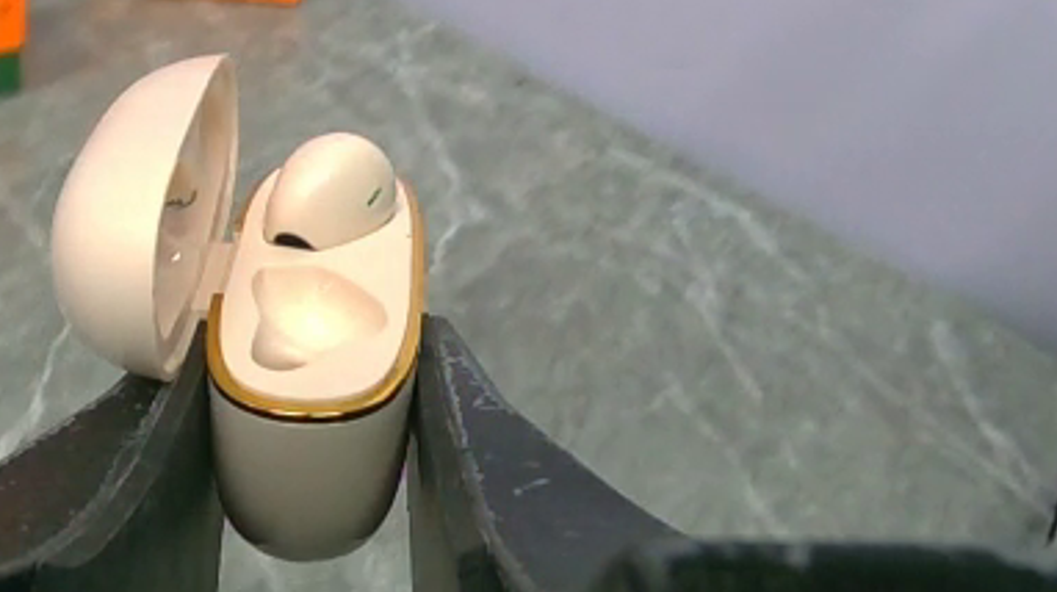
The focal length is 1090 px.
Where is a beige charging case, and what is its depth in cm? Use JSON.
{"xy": [314, 333], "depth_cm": 11.6}
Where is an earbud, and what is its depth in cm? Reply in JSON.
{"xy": [333, 195], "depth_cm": 12.9}
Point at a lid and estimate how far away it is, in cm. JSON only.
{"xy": [142, 203], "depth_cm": 10.6}
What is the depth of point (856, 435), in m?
0.533
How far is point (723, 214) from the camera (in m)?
0.683
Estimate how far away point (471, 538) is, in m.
0.077
